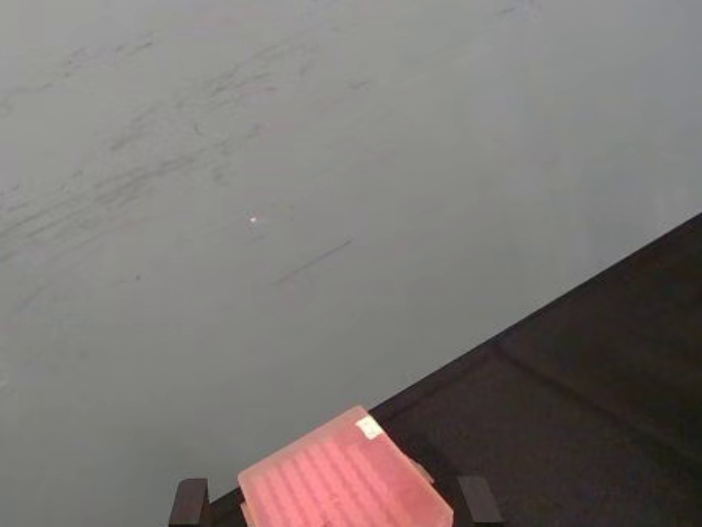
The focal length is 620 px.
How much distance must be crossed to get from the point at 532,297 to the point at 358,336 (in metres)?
0.282

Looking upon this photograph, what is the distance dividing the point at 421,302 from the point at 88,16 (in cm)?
53.1

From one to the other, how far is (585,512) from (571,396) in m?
0.085

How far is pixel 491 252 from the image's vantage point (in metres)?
0.876

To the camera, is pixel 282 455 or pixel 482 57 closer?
pixel 282 455

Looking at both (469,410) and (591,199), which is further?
(591,199)

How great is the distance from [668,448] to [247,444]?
567 millimetres

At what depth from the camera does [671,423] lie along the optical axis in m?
0.325

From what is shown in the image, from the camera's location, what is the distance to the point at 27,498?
673mm

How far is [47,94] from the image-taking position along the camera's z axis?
0.603 metres

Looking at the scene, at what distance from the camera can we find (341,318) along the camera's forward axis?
0.798 metres

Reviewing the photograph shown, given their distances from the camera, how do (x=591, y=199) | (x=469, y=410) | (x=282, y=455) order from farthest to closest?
1. (x=591, y=199)
2. (x=469, y=410)
3. (x=282, y=455)

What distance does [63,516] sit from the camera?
2.282 ft

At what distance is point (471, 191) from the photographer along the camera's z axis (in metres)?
0.839

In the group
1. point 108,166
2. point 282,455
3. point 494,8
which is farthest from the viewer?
point 494,8

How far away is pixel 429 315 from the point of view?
2.806 feet

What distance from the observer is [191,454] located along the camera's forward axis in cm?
74.9

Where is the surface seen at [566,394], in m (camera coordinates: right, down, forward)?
(0.125, 0.076, 0.370)

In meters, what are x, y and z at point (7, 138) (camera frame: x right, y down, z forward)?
(-0.349, -0.127, 0.595)

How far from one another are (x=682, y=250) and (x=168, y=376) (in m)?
0.539

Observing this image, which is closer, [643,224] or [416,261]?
[416,261]

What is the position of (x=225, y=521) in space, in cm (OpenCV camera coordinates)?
(-7.8, 16.0, 37.6)

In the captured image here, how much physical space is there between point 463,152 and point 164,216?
39.2 cm
